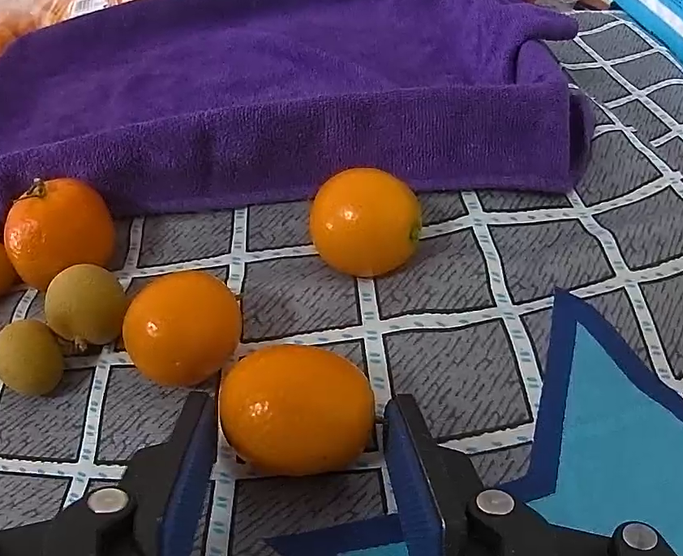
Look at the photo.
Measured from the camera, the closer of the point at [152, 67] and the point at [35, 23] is the point at [152, 67].
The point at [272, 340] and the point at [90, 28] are 11.9in apart.
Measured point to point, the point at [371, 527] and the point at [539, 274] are 3.7in apart.
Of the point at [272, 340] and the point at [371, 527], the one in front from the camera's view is the point at [371, 527].
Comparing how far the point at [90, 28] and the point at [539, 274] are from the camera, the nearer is the point at [539, 274].
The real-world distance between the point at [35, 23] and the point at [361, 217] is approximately 17.9in.
